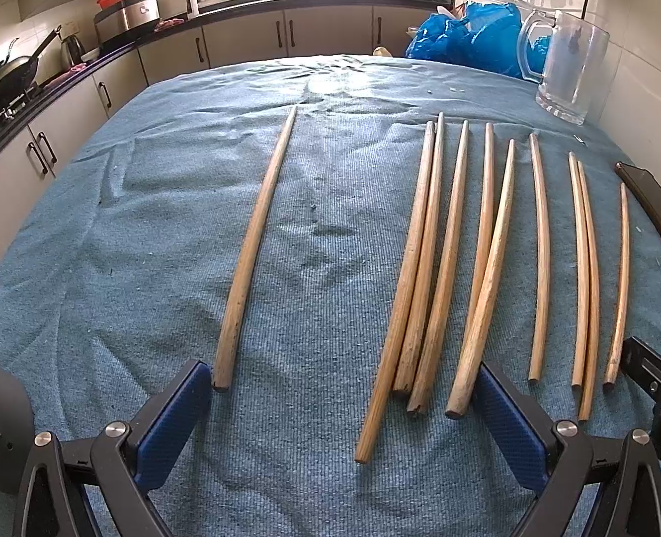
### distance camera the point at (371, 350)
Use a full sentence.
The distance from the camera to the point at (371, 350) is 11.6 cm.

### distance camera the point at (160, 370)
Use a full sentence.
The distance from the camera to the point at (160, 370) is 11.1 cm.

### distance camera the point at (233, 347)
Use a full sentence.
The distance from the camera to the point at (233, 347) is 11.7 cm.

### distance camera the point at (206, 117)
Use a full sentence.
The distance from the camera to the point at (206, 117) is 25.2 cm.

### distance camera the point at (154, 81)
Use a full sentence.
The distance from the camera to the point at (154, 81) is 108.6 cm.

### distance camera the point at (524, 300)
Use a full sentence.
The distance from the camera to the point at (524, 300) is 12.6 cm.

